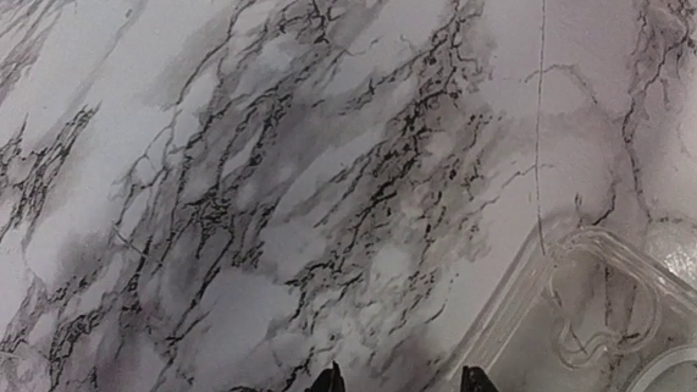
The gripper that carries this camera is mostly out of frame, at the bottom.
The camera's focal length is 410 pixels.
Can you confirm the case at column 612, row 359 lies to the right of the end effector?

yes

